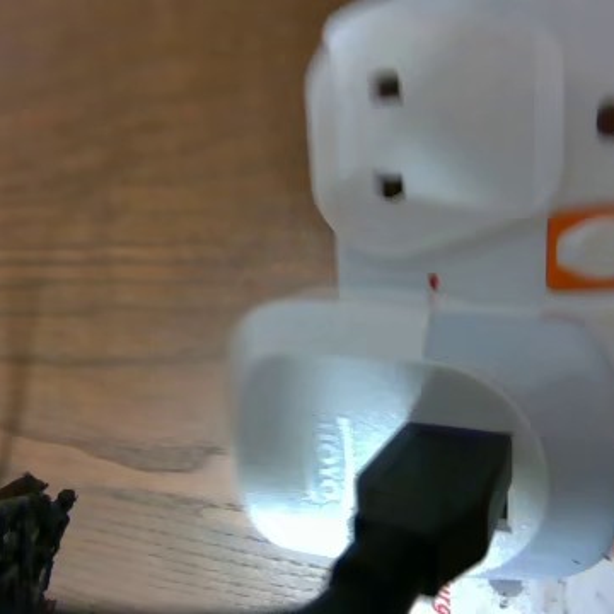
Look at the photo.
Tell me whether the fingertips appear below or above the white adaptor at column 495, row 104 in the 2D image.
below
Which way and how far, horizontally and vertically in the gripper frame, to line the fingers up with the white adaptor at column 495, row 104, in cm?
right 3.5cm, up 6.2cm
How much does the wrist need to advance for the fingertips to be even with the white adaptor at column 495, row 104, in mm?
around 37mm
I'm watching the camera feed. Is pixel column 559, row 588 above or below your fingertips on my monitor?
below
